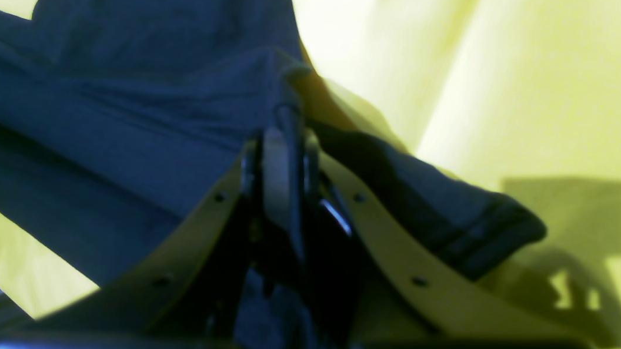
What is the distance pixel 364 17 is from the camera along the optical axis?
17.1 centimetres

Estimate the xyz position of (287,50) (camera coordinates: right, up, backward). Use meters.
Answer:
(-0.012, 0.067, -0.170)

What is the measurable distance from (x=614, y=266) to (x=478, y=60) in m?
0.109

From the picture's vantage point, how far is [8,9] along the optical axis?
258mm

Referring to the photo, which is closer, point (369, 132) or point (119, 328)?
point (119, 328)

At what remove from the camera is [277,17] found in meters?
0.172

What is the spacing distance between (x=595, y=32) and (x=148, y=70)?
23.0 centimetres

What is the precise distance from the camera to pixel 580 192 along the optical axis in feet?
0.494

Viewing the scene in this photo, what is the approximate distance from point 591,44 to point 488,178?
70mm

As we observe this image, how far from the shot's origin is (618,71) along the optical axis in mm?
143

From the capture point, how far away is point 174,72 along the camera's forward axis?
0.624 feet

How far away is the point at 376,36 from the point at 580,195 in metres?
0.120

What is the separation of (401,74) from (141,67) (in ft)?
0.519

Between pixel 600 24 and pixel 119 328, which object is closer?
pixel 119 328

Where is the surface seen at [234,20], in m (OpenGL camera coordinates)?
(-0.043, 0.087, -0.177)

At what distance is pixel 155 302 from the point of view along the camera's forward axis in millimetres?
51

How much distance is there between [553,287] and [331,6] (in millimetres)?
175

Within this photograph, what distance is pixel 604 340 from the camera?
15.3 centimetres

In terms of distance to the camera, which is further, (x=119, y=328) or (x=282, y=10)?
(x=282, y=10)

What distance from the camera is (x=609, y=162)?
0.147 m

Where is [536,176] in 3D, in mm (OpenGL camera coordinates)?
(103, -1, -155)
